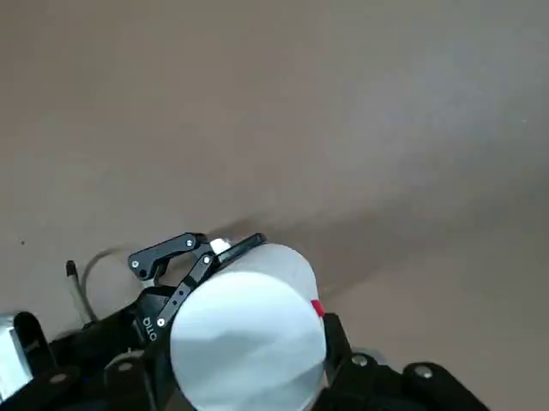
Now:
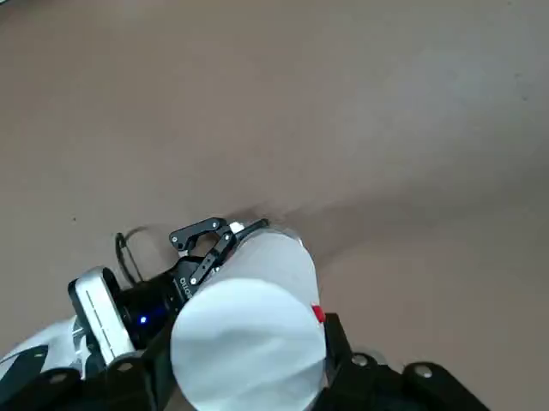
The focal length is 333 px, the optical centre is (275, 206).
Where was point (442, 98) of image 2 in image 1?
[473, 81]
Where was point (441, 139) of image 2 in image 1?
[474, 131]
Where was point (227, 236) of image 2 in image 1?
[207, 259]
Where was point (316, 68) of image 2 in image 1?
[317, 49]
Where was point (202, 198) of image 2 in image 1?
[177, 210]
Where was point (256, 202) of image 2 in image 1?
[245, 215]
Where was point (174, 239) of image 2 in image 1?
[135, 264]
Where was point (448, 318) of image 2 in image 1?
[494, 360]
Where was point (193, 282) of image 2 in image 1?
[160, 323]
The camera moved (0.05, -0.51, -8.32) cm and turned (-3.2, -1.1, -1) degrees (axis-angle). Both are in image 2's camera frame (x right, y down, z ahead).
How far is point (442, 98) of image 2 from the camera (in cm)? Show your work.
Same point in image 1: (473, 81)
Lens distortion: small
Corrected for the turn = (473, 81) rotated by (3.2, 1.1, 1) degrees = (489, 61)
Shift in x = 489 − 442 = 47 px
Pixels from centre = 489 − 275 = 214 px
Depth = (focal length × move right − pixels from centre × move ahead) / shift = (333 × 0.05 − 214 × (-8.32)) / 47 = (16.65 − (-1780.48)) / 47 = 1797.13 / 47 = 38.2 cm
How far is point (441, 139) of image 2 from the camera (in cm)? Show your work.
Same point in image 1: (474, 131)
Lens distortion: small
Corrected for the turn = (474, 131) rotated by (3.2, 1.1, 1) degrees = (487, 114)
Shift in x = 487 − 441 = 46 px
Pixels from centre = 487 − 275 = 212 px
Depth = (focal length × move right − pixels from centre × move ahead) / shift = (333 × 0.05 − 212 × (-8.32)) / 46 = (16.65 − (-1763.84)) / 46 = 1780.49 / 46 = 38.7 cm
